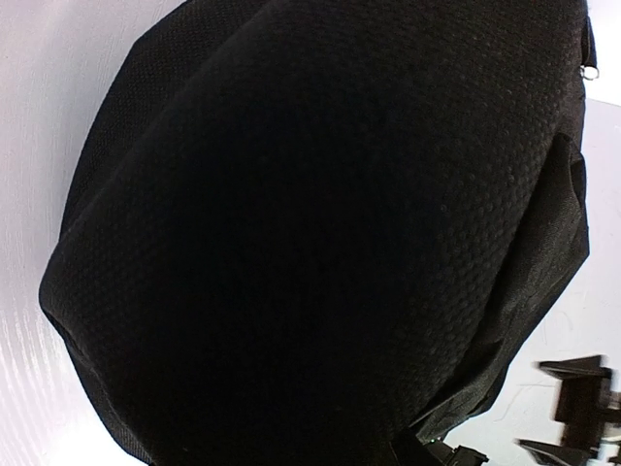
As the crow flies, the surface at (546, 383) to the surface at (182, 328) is eighty-two centimetres.
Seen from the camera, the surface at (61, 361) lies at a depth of ten centimetres.
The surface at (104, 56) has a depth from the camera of eight centimetres.
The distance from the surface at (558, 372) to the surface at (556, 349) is forty-two centimetres.
